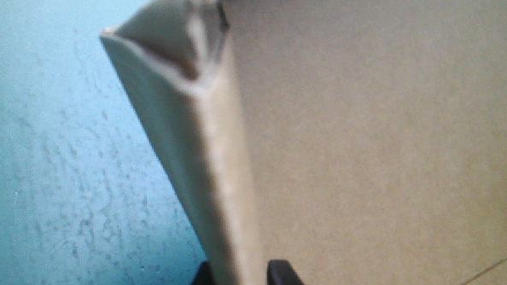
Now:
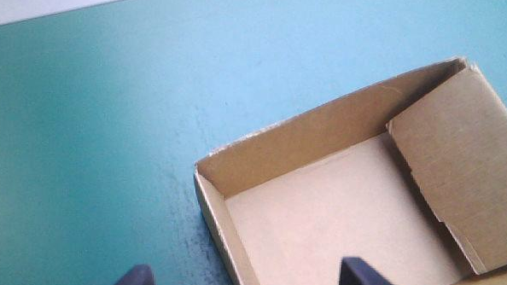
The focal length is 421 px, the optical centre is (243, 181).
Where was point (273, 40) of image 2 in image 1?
out of view
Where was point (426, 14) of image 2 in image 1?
out of view
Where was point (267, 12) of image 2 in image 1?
out of view
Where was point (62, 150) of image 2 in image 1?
out of view
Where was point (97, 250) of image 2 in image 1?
out of view
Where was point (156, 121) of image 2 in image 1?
out of view
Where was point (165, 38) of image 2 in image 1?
out of view
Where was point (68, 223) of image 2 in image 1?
out of view
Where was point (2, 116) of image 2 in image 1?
out of view
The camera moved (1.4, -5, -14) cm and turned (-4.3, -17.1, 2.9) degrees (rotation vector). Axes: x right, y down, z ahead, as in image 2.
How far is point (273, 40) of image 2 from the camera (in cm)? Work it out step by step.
Same point in image 1: out of view, so can't triangulate
Depth ≈ 53.8 cm
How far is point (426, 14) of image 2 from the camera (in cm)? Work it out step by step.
Same point in image 1: out of view, so can't triangulate
Depth ≈ 56.0 cm
